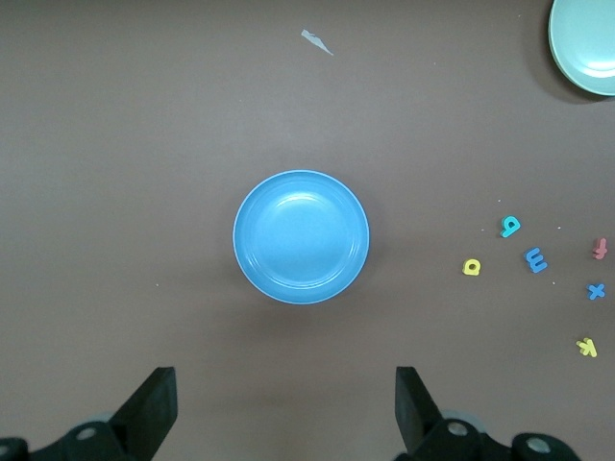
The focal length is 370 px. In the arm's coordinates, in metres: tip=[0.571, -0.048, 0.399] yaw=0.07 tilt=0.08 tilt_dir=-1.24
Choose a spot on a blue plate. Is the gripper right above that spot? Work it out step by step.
Blue plate: pixel (302, 230)
Going straight down, the gripper lands at: (298, 232)
Offset right in the image ≈ 0.006 m
Offset up in the image ≈ 0.004 m
Image right, in the arm's axes = (cos(yaw), sin(yaw)) = (cos(0.07), sin(0.07)) = (0.998, 0.070)
Image up, in the arm's axes = (-sin(yaw), cos(yaw)) = (-0.070, 0.998)
Move = offset right × image right + offset up × image up = 0.006 × (0.998, 0.070) + 0.004 × (-0.070, 0.998) = (0.006, 0.004) m
Goal = tip + move = (0.571, -0.048) + (0.006, 0.004) = (0.577, -0.044) m
Distance to move = √(0.006² + 0.004²) = 0.007 m
Lined up (within 0.02 m)? 0.007 < 0.02, so yes
